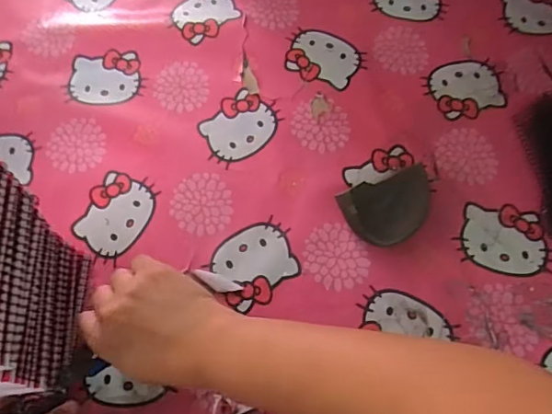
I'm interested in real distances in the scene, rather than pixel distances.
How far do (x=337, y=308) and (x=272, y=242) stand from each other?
0.089 metres

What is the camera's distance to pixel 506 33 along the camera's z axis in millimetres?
601

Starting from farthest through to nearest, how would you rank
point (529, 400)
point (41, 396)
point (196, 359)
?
point (41, 396)
point (196, 359)
point (529, 400)

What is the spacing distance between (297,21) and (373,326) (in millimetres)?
361

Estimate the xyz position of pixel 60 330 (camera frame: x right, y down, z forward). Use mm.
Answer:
(-184, 106, 440)

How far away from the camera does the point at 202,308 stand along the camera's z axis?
376mm

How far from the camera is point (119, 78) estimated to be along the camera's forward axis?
582 millimetres

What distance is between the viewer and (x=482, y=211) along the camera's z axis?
0.512 m

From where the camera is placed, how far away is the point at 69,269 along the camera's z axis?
0.472 m

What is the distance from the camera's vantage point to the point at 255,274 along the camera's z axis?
0.491m

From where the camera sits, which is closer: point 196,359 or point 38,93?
point 196,359

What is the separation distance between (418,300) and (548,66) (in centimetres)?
31.5

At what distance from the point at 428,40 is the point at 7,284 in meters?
0.500

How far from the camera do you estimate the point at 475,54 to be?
58.8cm

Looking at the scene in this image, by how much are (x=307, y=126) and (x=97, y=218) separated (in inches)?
9.31

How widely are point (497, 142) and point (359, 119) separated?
145mm

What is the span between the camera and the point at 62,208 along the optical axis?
51.6cm

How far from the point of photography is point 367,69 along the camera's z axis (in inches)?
22.85

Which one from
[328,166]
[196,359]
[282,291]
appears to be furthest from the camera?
[328,166]

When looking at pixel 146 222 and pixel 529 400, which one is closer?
pixel 529 400

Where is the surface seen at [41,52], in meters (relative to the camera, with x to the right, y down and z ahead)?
(-0.269, -0.177, 0.592)

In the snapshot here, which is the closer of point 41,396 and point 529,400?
point 529,400

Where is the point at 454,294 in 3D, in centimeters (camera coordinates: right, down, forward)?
(16.5, 8.2, 47.8)
